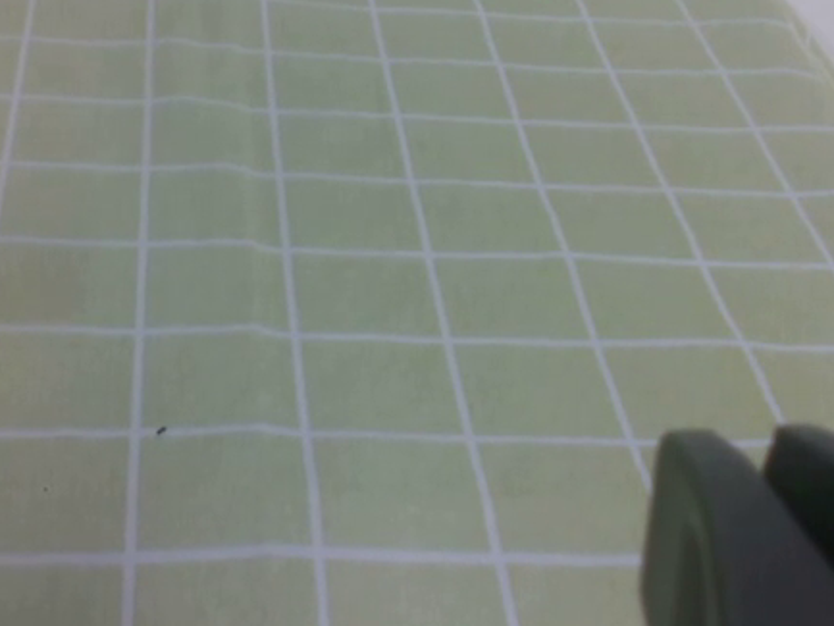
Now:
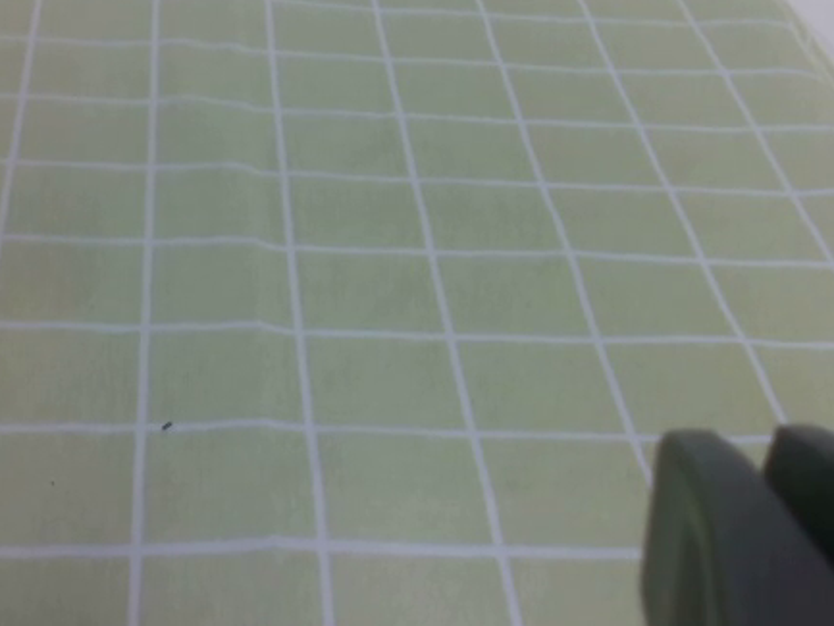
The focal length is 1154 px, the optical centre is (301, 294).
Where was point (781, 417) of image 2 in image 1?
[780, 418]
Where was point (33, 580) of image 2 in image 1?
[25, 589]
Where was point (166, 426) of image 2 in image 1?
[160, 431]
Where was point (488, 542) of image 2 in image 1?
[485, 548]
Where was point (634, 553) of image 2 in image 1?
[633, 559]
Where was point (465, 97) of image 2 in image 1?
[462, 97]
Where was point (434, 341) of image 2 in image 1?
[431, 345]
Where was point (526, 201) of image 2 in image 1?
[524, 202]
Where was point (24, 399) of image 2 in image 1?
[16, 404]
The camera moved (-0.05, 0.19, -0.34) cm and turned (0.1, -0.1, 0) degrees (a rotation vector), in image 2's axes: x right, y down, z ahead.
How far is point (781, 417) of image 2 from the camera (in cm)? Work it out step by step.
In image 1: (780, 418)
Lens distortion: small
Without the rotation = (780, 418) rotated by (-0.1, 0.1, 0) degrees = (782, 420)
Parallax in y = 420 - 417 = 3 px, too small to triangulate
Depth by eye ≈ 36.9 cm
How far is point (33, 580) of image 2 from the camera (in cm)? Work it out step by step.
In image 1: (25, 589)
Lens distortion: small
Without the rotation = (25, 589) rotated by (-0.1, 0.1, 0) degrees = (27, 591)
Parallax in y = 591 - 580 = 11 px
Pixels from centre = 591 - 294 = 297 px
Depth = (focal length × move down - pixels from centre × move ahead) / parallax = (1154 × 0.19 - 297 × (-0.34)) / 11 = (219.26 - (-100.98)) / 11 = 320.24 / 11 = 29.1 cm
